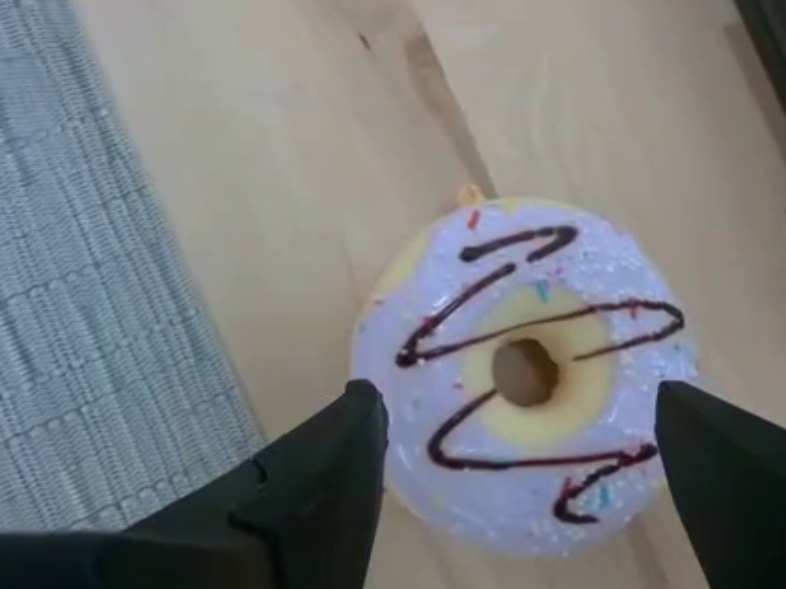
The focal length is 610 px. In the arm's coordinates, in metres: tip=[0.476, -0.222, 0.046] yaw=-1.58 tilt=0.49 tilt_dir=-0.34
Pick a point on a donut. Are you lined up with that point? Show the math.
Donut: at (524, 286)
Where the gripper would land: (491, 395)
Offset right in the picture ~ 0.008 m
Offset up in the picture ~ 0.025 m
Picture right, in the arm's axes = (cos(yaw), sin(yaw)) = (cos(-1.58), sin(-1.58)) = (-0.009, -1.000)
Picture up, in the arm's axes = (-sin(yaw), cos(yaw)) = (1.000, -0.009)
Move = offset right * picture right + offset up * picture up = 0.008 * (-0.009, -1.000) + 0.025 * (1.000, -0.009) = (0.025, -0.008) m
New position = tip + move = (0.476, -0.222) + (0.025, -0.008) = (0.501, -0.230) m
Length of the move = sqrt(0.025**2 + (-0.008)**2) = 0.026 m
Lined up (within 0.02 m)? 0.026 >= 0.02, so no
